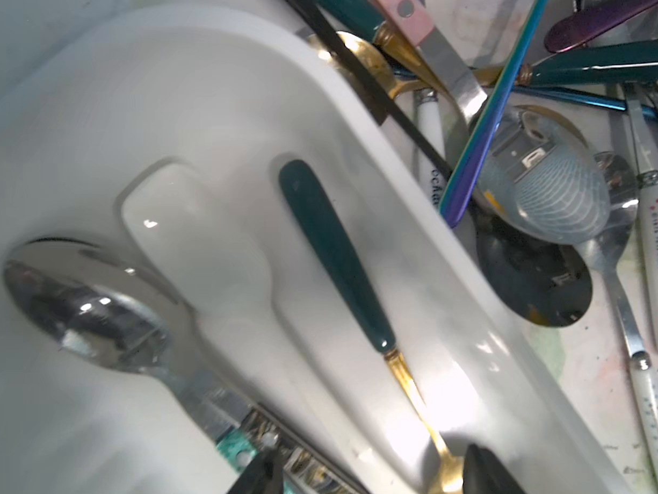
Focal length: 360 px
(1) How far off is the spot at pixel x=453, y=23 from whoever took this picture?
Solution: 5.9 inches
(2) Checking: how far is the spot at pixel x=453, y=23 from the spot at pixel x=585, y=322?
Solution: 5.6 inches
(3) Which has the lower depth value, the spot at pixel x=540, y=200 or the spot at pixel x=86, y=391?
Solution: the spot at pixel x=540, y=200
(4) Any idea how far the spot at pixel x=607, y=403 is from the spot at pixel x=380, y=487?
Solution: 4.6 inches
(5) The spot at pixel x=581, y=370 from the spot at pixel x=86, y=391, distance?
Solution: 8.7 inches
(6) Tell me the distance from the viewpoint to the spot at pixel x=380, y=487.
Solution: 6.4 inches
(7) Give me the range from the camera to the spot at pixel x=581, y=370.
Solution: 6.3 inches
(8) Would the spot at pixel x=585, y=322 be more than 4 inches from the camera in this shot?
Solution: yes
